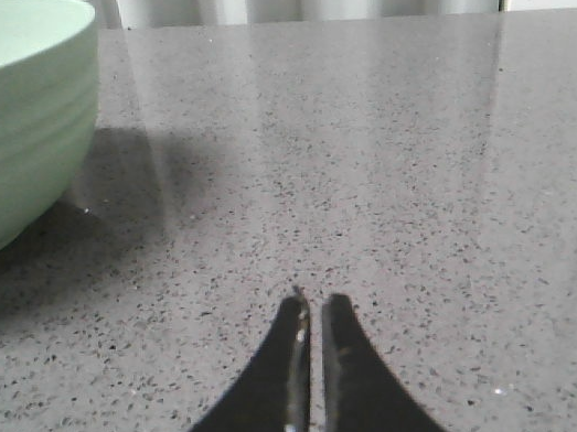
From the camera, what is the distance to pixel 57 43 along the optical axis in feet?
0.68

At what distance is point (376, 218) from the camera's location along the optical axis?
10.40 inches

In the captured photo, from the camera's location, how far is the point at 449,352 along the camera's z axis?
0.628ft

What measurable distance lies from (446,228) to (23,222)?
189mm

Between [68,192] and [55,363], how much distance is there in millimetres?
131

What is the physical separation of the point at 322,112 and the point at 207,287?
19.2cm

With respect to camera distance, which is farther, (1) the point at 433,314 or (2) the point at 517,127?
(2) the point at 517,127

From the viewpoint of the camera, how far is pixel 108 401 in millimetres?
187

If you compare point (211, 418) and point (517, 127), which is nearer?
point (211, 418)

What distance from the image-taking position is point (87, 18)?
0.831ft

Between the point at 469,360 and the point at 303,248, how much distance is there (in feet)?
0.29

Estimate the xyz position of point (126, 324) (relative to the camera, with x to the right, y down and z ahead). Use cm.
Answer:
(-6.3, 4.2, 21.6)

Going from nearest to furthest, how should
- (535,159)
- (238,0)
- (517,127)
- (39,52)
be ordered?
(39,52) < (535,159) < (517,127) < (238,0)

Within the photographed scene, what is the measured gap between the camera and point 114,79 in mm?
475

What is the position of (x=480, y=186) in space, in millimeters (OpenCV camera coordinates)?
(101, -15, 282)

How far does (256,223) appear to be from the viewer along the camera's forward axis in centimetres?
26.9

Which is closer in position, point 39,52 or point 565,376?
point 565,376

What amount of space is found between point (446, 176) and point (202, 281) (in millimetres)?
145

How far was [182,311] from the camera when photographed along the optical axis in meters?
0.22

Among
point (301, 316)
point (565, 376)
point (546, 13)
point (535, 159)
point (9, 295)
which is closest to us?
point (301, 316)

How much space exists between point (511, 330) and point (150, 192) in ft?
0.65

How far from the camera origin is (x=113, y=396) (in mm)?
188

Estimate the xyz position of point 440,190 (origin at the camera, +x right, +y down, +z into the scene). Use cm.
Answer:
(8.0, -1.4, 28.2)
